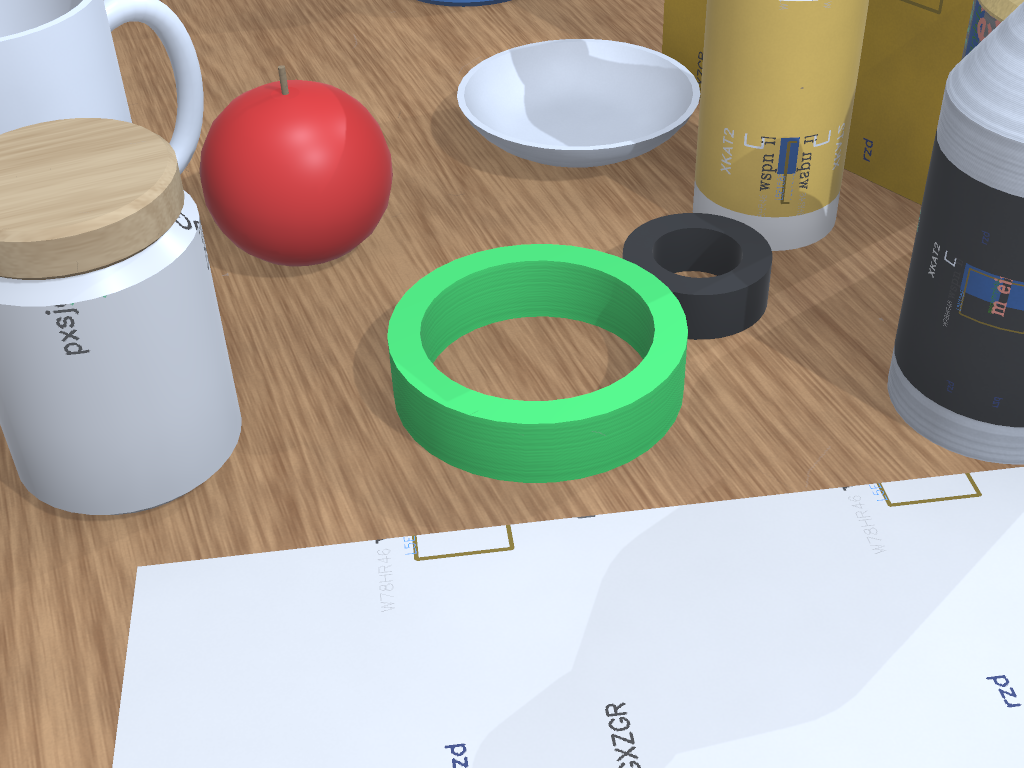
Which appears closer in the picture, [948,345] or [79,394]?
[79,394]

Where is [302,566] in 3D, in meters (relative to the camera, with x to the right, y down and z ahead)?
(-0.060, 0.053, 0.377)

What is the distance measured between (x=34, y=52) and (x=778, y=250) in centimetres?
27.0

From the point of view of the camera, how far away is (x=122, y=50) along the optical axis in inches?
25.68

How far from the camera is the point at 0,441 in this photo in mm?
424

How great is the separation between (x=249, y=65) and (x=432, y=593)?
0.358 meters

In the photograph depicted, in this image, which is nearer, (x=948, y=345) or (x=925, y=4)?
(x=948, y=345)

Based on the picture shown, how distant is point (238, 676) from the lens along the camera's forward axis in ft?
1.138

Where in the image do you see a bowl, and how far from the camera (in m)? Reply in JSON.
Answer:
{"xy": [578, 101], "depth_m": 0.588}

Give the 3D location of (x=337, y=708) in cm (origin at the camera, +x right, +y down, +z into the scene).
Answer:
(-4.5, 8.4, 33.8)

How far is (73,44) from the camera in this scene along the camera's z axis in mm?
412

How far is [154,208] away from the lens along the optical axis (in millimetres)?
346

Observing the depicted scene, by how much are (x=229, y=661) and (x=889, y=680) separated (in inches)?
6.86

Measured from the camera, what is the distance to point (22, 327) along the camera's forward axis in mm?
345

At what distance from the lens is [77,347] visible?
0.349 metres

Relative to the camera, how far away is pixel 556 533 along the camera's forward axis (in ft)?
1.261
